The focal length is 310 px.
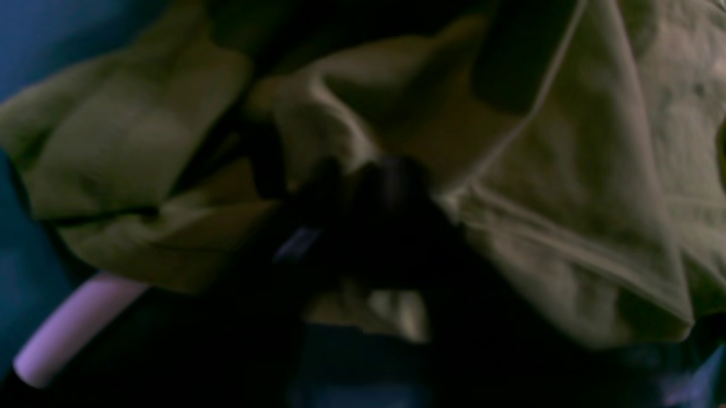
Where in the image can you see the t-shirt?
(568,170)

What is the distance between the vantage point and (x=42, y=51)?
0.316 ft
